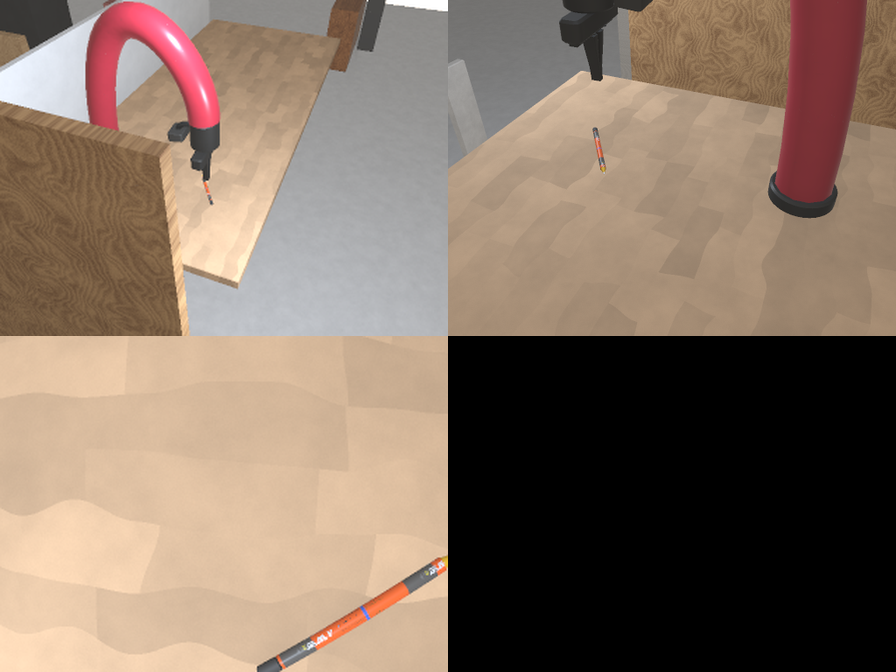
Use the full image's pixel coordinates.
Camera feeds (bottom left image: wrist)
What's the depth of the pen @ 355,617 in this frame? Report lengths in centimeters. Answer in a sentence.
The pen @ 355,617 appears at a camera distance of 19.8 centimetres.
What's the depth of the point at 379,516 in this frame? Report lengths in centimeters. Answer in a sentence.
The point at 379,516 appears at a camera distance of 20.7 centimetres.
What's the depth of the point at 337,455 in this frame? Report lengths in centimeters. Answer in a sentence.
The point at 337,455 appears at a camera distance of 21.1 centimetres.
